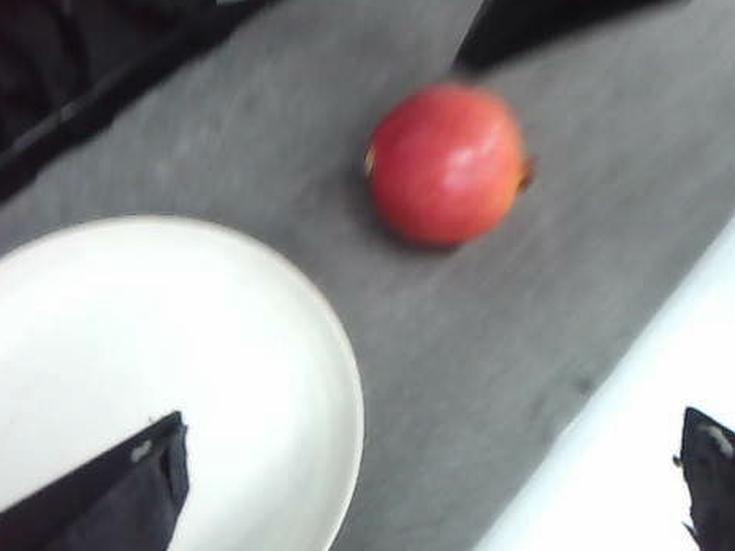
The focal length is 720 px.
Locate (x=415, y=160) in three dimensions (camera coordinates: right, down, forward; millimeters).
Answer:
(23, -56, 347)

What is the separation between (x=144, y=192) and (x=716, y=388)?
326 millimetres

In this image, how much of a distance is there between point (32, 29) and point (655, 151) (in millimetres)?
370

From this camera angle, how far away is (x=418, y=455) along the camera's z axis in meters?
0.35

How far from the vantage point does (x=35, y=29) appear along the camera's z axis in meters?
0.41

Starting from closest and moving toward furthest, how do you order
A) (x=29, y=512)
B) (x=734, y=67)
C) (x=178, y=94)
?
(x=29, y=512)
(x=178, y=94)
(x=734, y=67)

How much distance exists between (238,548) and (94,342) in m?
0.12

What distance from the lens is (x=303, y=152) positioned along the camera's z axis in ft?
1.39

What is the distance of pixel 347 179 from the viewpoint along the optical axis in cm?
41.6

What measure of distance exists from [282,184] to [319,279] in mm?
63

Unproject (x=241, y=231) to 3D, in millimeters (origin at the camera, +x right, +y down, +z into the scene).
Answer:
(-68, -24, 397)

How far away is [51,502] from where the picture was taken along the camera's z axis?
0.320 ft

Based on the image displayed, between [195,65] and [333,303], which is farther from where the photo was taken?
[195,65]

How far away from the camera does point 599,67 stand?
1.528 feet

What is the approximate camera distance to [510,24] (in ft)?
0.74

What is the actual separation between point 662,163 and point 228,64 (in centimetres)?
27.5

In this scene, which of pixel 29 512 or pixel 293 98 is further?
pixel 293 98

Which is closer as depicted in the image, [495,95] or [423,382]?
[423,382]

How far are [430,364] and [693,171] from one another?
214 millimetres

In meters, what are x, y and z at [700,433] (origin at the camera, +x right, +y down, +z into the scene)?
(0.053, 0.025, 0.112)

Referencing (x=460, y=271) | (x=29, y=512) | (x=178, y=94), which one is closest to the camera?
(x=29, y=512)

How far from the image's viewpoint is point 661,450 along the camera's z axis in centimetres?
35.7

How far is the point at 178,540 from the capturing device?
32.4 centimetres
